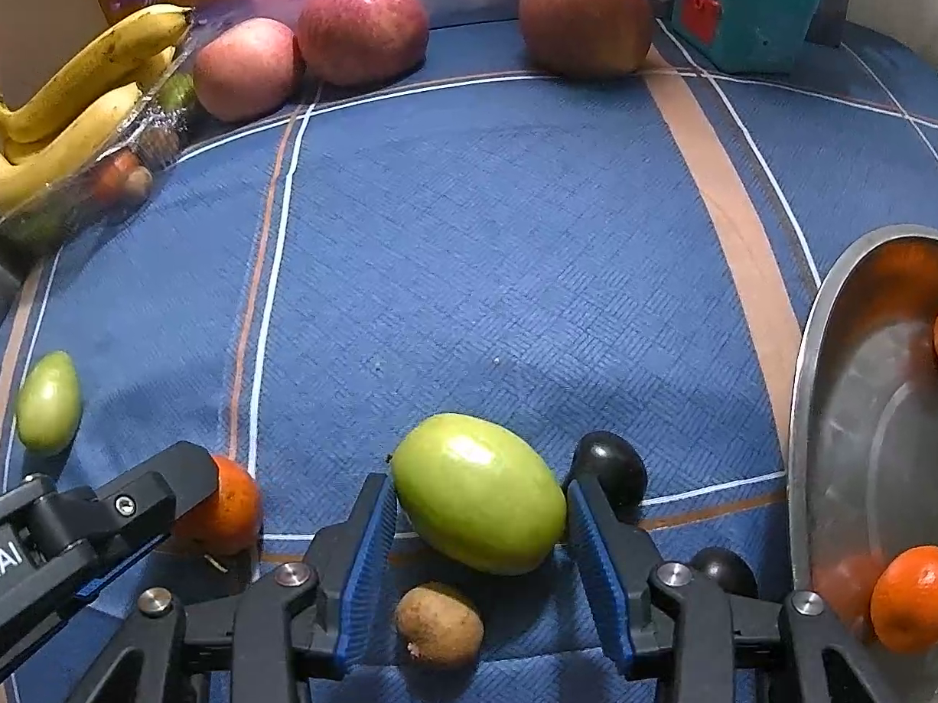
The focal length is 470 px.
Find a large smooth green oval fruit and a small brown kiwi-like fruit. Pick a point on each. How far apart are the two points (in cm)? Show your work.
Large smooth green oval fruit: at (472, 487), depth ~ 11.4 cm
Small brown kiwi-like fruit: at (438, 625), depth ~ 11.5 cm
Difference in the image plane ~ 4.2 cm
Depth difference = 11.5 - 11.4 = 0.1 cm
Straight-line distance = sqrt(difference in the image plane**2 + depth difference**2) = sqrt(4.2**2 + 0.1**2) = 4.2 cm
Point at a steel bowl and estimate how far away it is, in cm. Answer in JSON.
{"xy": [871, 483], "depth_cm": 13.1}
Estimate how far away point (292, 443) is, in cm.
16.1
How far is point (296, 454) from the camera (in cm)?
16.0
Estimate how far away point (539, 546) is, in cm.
11.6
